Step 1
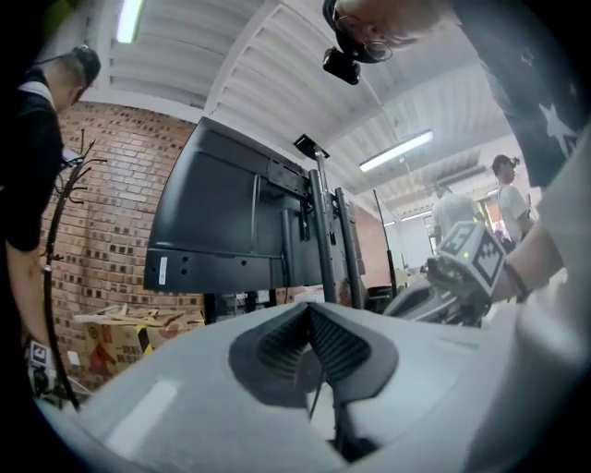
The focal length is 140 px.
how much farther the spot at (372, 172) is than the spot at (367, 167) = 2.3 feet
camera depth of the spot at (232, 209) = 1.3 feet
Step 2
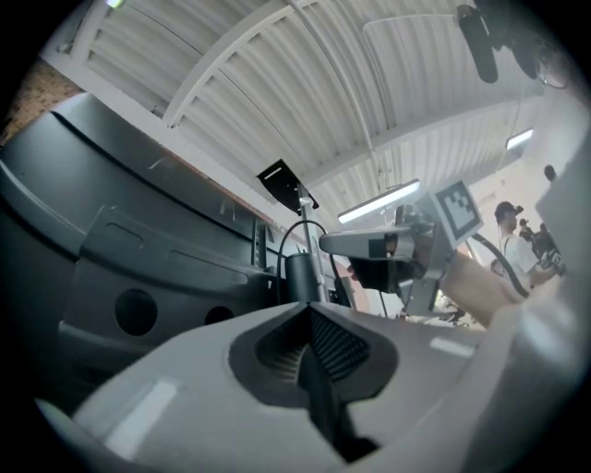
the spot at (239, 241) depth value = 0.9 feet
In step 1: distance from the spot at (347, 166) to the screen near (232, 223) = 8.5 feet
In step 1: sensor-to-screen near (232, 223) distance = 1.3 feet
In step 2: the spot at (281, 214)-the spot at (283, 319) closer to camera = the spot at (283, 319)
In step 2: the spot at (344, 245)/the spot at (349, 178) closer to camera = the spot at (344, 245)
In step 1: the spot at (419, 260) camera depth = 12.2 feet
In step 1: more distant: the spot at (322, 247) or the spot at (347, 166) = the spot at (347, 166)
